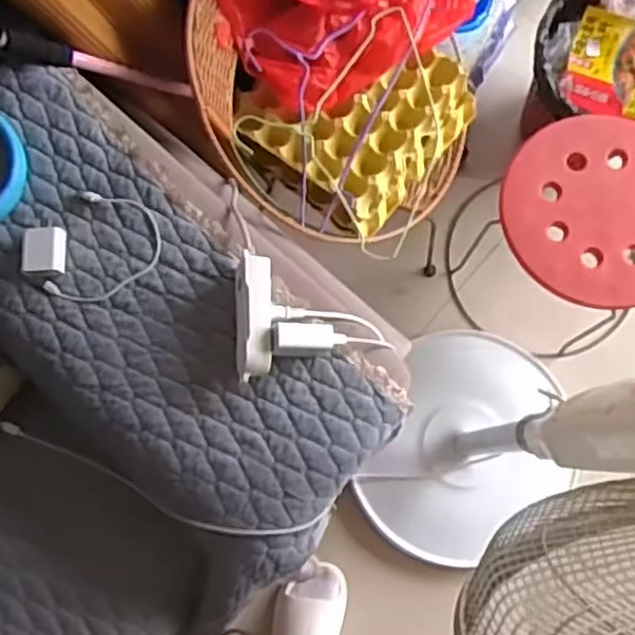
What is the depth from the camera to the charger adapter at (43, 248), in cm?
84.4
